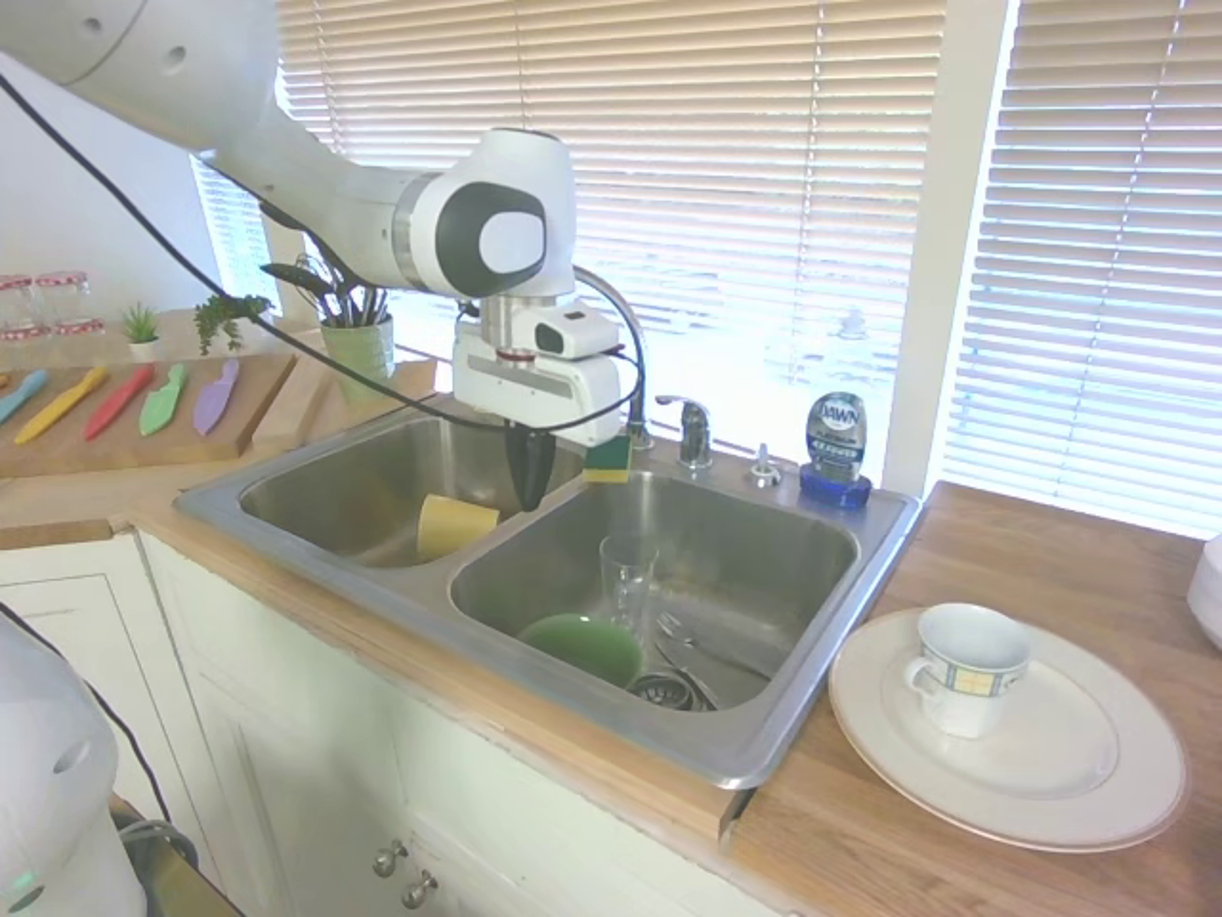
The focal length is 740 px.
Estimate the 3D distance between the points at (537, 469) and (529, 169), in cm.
27.6
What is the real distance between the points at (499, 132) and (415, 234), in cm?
12.1
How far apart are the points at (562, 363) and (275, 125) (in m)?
0.271
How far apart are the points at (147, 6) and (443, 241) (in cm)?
22.3
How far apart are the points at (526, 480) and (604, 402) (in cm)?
14.1
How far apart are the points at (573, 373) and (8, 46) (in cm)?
39.8
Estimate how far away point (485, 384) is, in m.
0.729
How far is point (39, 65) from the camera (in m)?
0.354
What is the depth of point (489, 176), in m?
0.565
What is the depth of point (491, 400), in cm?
72.9
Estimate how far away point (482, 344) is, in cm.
71.6
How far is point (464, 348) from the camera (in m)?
0.735
